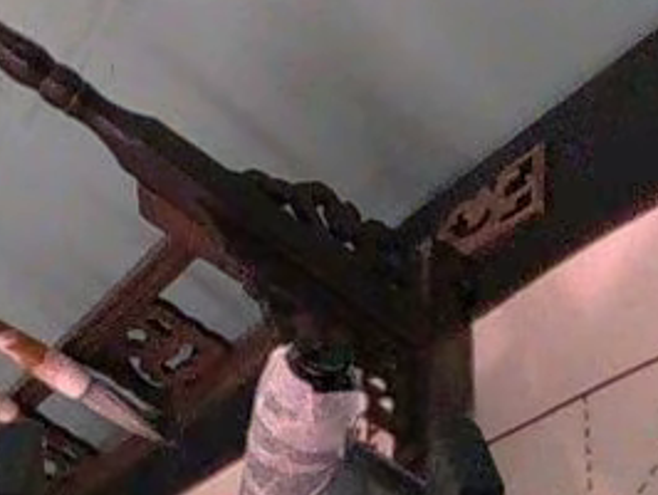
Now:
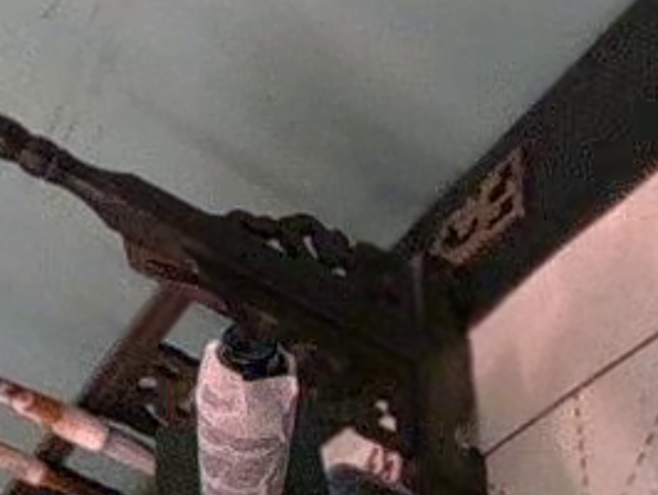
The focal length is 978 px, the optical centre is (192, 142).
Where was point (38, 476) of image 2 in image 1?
[8, 417]
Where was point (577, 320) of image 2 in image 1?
[593, 323]
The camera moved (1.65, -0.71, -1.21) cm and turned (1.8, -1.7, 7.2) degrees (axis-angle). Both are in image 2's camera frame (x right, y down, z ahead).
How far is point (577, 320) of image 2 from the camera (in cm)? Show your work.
Same point in image 1: (593, 323)
Lens distortion: small
Without the rotation = (593, 323) rotated by (-1.8, 1.7, -7.2) degrees = (652, 303)
Shift in x = 652 − 577 = 75 px
Pixels from centre = 652 − 192 = 460 px
Depth = (focal length × move right − pixels from centre × move ahead) / shift = (978 × 1.65 − 460 × (-1.21)) / 75 = (1613.7 − (-556.6)) / 75 = 2170.3 / 75 = 28.9 cm
